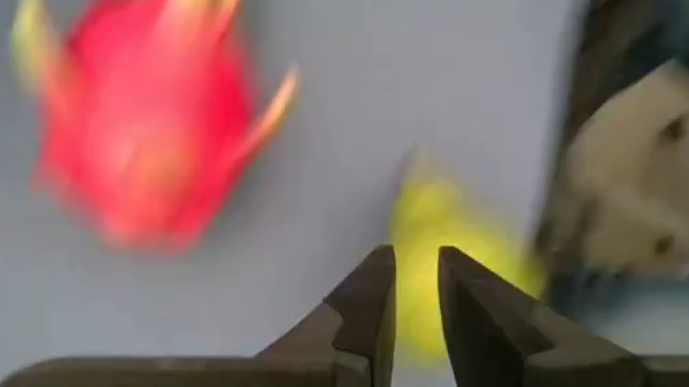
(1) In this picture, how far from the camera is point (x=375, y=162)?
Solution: 26.7 cm.
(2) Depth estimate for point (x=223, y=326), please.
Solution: 24.6 cm.
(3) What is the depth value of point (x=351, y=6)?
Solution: 28.0 cm.
